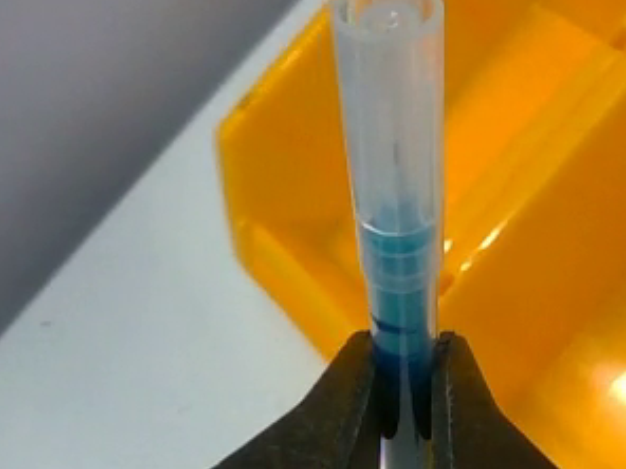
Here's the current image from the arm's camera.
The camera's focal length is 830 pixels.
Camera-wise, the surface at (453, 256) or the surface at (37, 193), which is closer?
The surface at (453, 256)

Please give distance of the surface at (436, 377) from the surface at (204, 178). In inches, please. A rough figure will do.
About 13 inches

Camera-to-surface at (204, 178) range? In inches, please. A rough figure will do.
About 17 inches

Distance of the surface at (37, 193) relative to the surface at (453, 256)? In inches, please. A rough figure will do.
About 13 inches

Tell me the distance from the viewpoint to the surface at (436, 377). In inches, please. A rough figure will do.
About 5 inches

